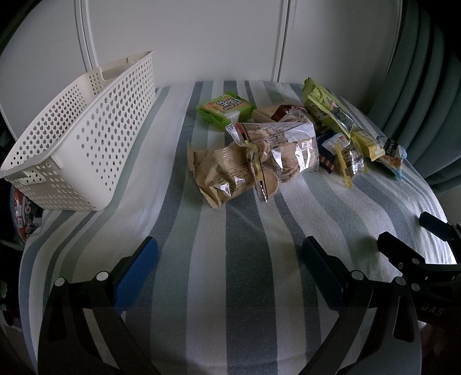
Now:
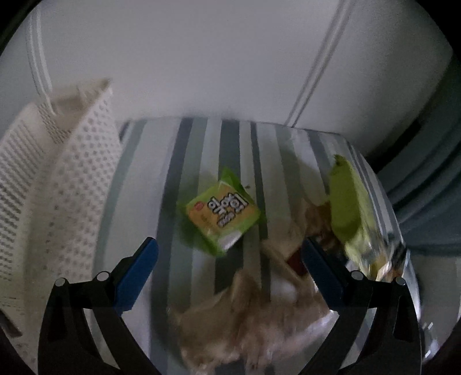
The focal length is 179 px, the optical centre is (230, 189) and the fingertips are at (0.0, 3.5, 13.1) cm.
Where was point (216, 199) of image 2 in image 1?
[221, 101]
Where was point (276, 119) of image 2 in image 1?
[263, 78]
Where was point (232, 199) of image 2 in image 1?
[232, 100]
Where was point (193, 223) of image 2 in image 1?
[207, 109]
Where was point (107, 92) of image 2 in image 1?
[148, 58]
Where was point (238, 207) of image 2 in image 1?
[236, 103]
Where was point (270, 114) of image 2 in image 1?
[257, 74]
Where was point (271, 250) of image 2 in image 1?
[259, 113]
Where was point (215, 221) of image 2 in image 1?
[221, 108]
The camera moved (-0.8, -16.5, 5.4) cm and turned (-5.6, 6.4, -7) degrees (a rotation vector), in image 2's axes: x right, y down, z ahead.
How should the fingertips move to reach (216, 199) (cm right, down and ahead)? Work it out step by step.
In image 1: (221, 101)
Lens distortion: too large to triangulate
Depth by eye ≈ 18.1 cm
Right of the camera = (x − centre x) × depth ÷ focal length = (216 − 230) × 18.1 ÷ 179 = -1.4 cm
Down from the camera = (y − centre y) × depth ÷ focal length = (199 − 189) × 18.1 ÷ 179 = 1.0 cm
From the fingertips = (right, down, depth) − fingertips = (-1.4, 1.0, 18.1) − (0.0, 3.5, 13.1) = (-1.4, -2.5, 5.0) cm
Is that point where the fingertips would close? no
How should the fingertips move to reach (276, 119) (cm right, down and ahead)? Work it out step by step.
In image 1: (263, 78)
Lens distortion: too large to triangulate
Depth by eye ≈ 27.3 cm
Right of the camera ≈ 7.6 cm
Down from the camera ≈ -11.6 cm
From the fingertips = (right, down, depth) − fingertips = (7.6, -11.6, 27.3) − (0.0, 3.5, 13.1) = (7.6, -15.1, 14.2) cm
Is that point where the fingertips would close? no
